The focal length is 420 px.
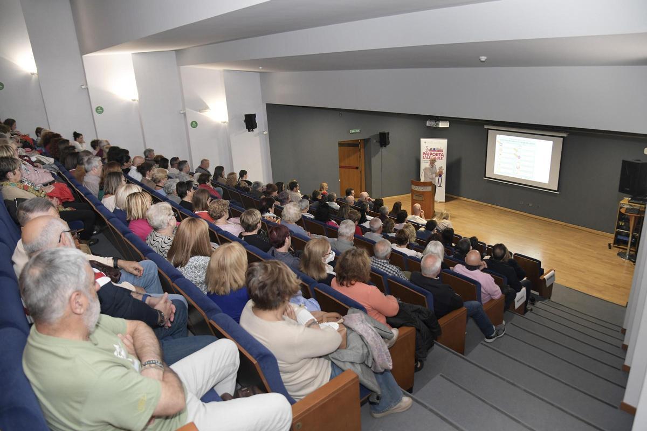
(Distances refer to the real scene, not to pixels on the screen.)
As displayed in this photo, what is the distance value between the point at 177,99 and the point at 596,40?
29.8ft

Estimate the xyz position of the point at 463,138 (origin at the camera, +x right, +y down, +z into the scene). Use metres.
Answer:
(4.19, -2.30, 12.48)

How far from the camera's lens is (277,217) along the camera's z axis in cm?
583

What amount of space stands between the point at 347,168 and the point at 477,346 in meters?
10.1

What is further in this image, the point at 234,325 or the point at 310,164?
the point at 310,164

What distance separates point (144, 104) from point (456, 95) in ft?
23.3

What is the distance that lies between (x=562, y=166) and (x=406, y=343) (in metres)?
9.28

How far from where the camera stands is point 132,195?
3850mm

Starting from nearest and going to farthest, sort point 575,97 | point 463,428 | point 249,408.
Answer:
point 249,408 → point 463,428 → point 575,97

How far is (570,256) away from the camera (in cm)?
861

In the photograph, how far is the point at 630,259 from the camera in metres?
8.33

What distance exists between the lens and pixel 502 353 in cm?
392

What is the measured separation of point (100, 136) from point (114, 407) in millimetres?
10017

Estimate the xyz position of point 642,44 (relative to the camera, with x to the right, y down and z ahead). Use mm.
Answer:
(2551, -1363, 3330)

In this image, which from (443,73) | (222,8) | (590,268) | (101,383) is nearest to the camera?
(101,383)

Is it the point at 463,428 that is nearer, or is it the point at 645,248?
the point at 463,428

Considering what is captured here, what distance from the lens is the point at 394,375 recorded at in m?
2.89

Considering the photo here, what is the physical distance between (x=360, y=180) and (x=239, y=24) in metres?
9.52

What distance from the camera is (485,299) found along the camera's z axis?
448 cm

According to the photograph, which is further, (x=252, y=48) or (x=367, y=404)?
(x=252, y=48)

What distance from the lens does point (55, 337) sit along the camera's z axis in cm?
140

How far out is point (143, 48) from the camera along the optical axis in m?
7.72

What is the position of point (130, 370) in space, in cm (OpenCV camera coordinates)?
(-69, 56, 150)
